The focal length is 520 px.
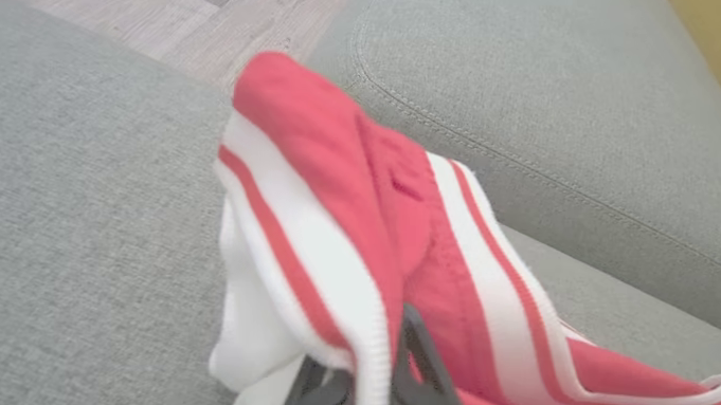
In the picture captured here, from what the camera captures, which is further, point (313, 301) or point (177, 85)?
point (177, 85)

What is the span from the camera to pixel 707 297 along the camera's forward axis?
45.7 cm

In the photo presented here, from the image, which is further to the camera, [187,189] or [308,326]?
[187,189]

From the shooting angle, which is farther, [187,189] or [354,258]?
[187,189]

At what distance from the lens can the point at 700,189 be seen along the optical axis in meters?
0.480

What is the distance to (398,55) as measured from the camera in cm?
45.5

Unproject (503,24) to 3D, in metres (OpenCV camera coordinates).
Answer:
(0.143, -0.176, 0.540)

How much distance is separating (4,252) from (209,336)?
0.238 feet

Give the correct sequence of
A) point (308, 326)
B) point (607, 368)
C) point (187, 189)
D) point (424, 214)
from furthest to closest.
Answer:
1. point (187, 189)
2. point (607, 368)
3. point (424, 214)
4. point (308, 326)

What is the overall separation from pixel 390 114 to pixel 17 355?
32.9 centimetres

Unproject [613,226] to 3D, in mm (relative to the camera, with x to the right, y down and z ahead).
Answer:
(219, 21, 443)

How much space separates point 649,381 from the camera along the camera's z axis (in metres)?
0.143

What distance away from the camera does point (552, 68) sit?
0.511 m

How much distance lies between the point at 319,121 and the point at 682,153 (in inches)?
20.27

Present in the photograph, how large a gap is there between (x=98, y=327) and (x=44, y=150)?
0.089 metres

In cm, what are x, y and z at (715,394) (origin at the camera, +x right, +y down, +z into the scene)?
(11.4, 6.1, 15.4)

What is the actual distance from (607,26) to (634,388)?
2.062ft

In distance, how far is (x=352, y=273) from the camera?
89 mm

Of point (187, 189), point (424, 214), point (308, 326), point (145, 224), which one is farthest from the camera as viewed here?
point (187, 189)

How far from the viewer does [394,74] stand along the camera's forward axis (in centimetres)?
44.2

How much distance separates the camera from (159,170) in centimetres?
22.4

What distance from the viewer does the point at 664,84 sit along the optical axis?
60.6cm

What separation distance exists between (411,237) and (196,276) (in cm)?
10.7
